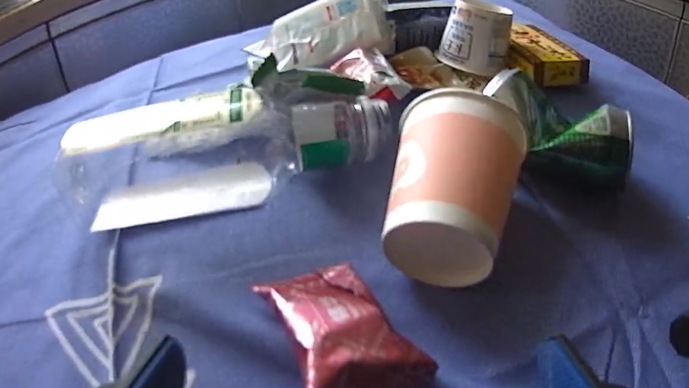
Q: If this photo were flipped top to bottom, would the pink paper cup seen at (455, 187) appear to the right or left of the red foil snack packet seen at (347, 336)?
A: right
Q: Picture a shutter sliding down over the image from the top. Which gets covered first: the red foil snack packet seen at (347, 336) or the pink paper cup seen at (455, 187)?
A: the pink paper cup
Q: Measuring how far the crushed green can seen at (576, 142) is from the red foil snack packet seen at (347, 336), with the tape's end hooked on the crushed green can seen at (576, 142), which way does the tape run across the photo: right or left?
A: left
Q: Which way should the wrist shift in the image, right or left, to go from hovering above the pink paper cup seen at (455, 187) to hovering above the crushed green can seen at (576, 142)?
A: right
